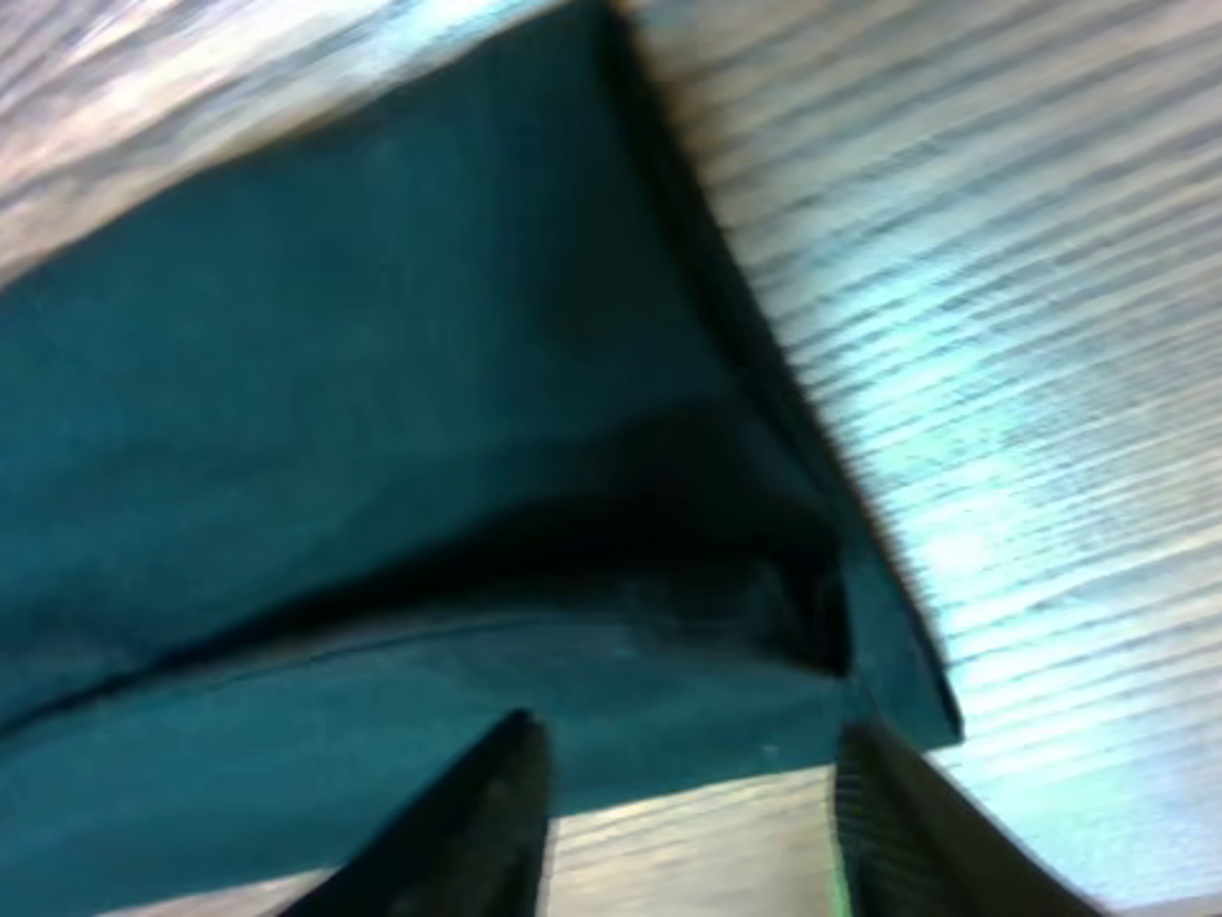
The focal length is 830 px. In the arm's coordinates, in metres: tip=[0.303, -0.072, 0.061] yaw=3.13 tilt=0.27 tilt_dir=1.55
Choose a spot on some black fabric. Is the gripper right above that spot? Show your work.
Black fabric: pixel (360, 472)
Going straight down, the gripper lands at: (693, 406)
Gap right in the picture ≈ -0.065 m
Gap up in the picture ≈ -0.017 m
Picture right, in the arm's axes = (cos(yaw), sin(yaw)) = (cos(3.13), sin(3.13)) = (-1.000, 0.012)
Picture up, in the arm's axes = (-sin(yaw), cos(yaw)) = (-0.012, -1.000)
Move = gap right × picture right + gap up × picture up = -0.065 × (-1.000, 0.012) + (-0.017) × (-0.012, -1.000) = (0.065, 0.016) m
Goal = tip + move = (0.303, -0.072) + (0.065, 0.016) = (0.368, -0.056) m
Length of the move = √(0.065² + 0.016²) = 0.067 m
Lined up (within 0.02 m)? 0.067 ≥ 0.02, so no
